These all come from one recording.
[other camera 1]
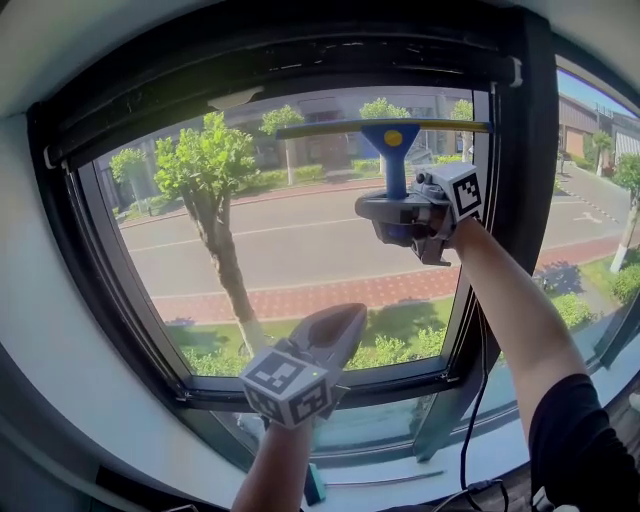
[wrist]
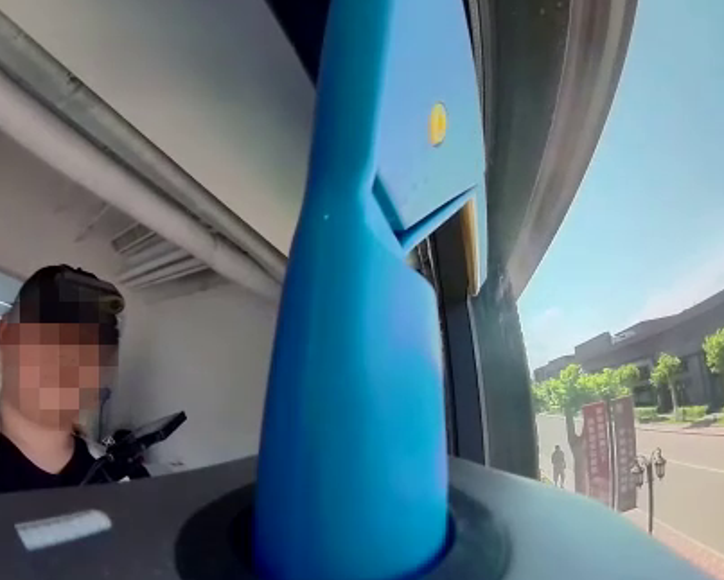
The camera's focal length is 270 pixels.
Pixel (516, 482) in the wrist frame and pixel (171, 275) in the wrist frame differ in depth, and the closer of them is pixel (516, 482) in the wrist frame.
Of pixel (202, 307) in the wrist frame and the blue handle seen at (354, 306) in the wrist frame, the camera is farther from pixel (202, 307) in the wrist frame.
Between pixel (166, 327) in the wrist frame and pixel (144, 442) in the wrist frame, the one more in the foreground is pixel (144, 442) in the wrist frame.
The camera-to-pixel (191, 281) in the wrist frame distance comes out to two hundred eighty centimetres.
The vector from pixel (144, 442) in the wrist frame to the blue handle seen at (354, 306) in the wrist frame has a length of forty-four centimetres.
